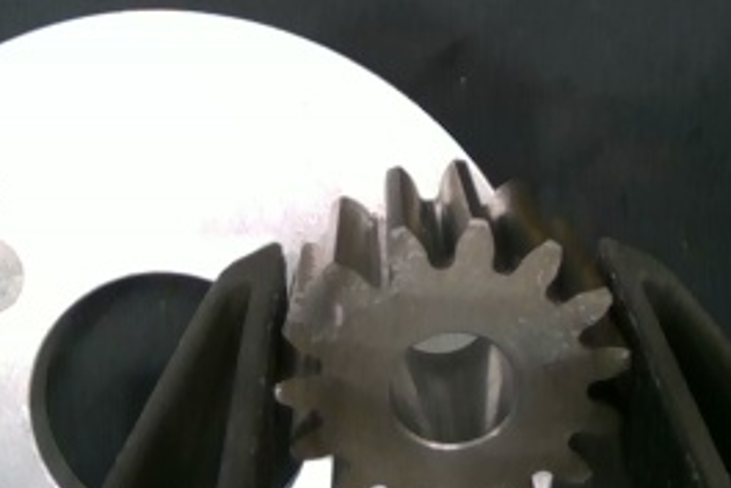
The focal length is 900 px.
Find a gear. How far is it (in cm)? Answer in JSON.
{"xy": [412, 290], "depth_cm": 9.8}
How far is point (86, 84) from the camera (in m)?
0.152
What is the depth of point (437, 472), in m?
0.105
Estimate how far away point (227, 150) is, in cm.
15.3
